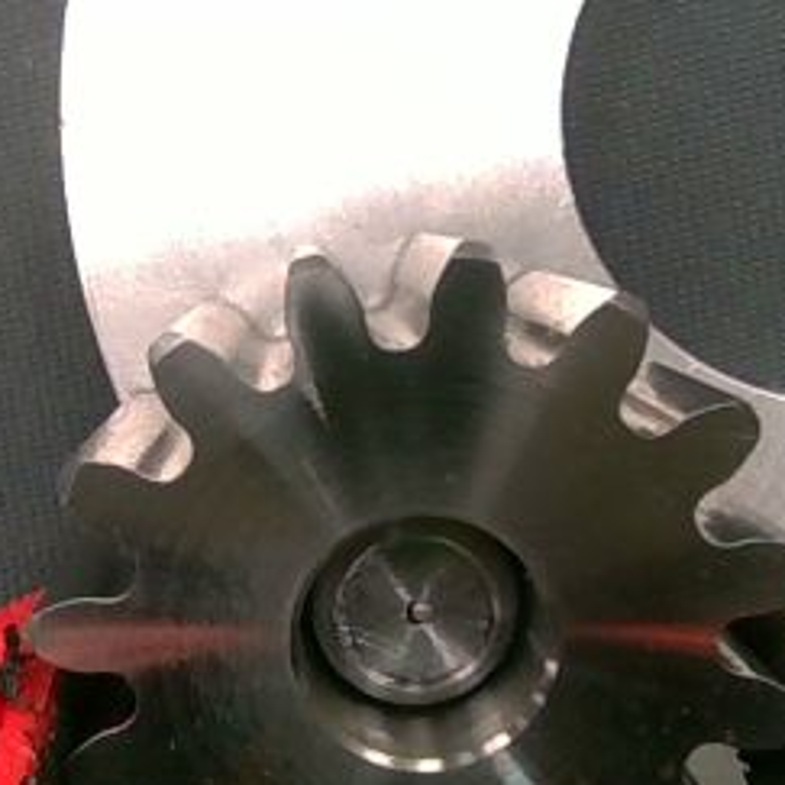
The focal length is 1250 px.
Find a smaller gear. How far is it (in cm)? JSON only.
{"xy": [431, 734], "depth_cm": 8.0}
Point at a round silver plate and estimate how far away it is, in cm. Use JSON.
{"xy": [324, 20], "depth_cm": 10.4}
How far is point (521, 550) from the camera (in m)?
0.077
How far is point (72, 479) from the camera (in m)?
0.076
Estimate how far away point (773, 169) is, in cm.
11.2
